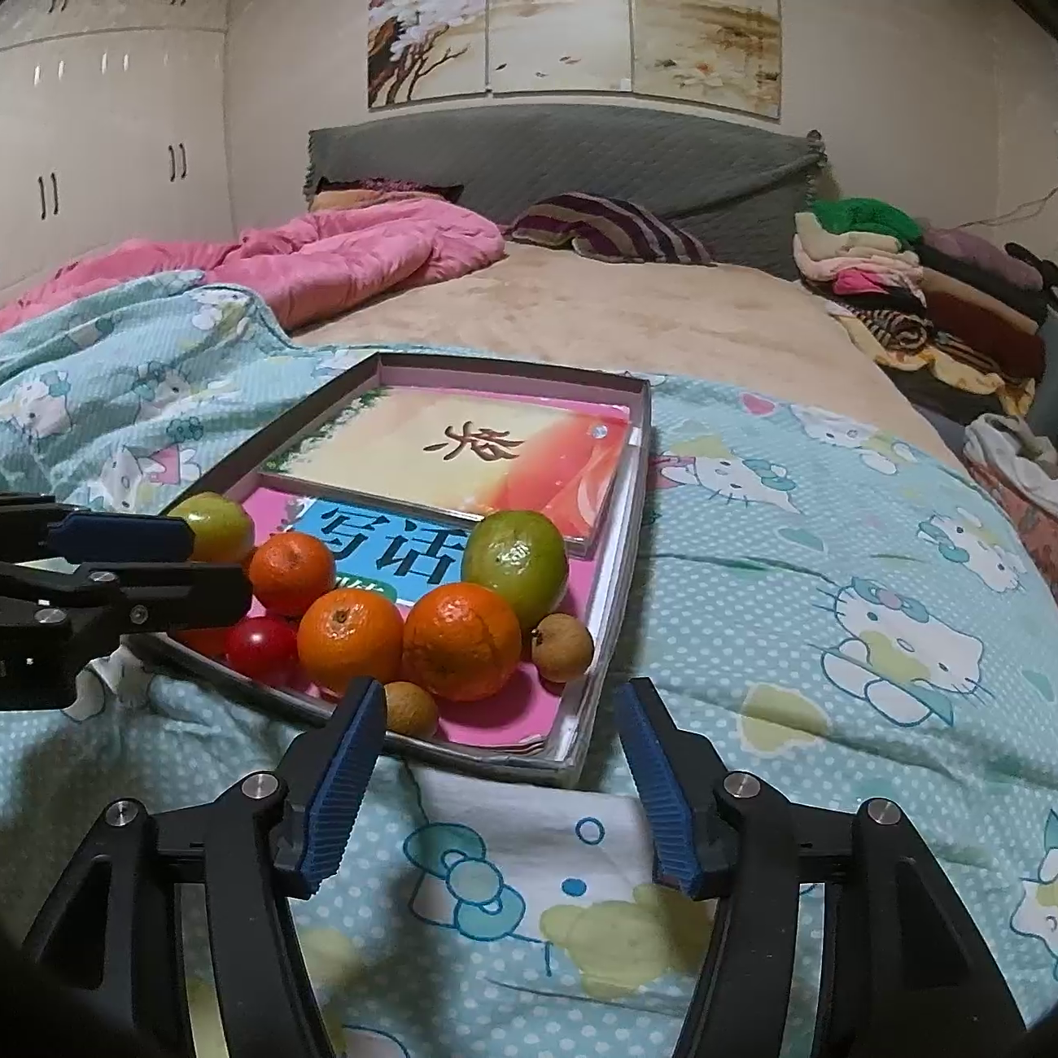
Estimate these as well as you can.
Q: If the image were flipped vertically, which would be further left, the red tomato at [260, 644] or the small brown fruit at [558, 644]?
A: The red tomato.
Q: Which way, right or left in the image, would the small brown fruit at [558, 644] be shoved if the red tomato at [260, 644] were pushed straight into it?
A: Right.
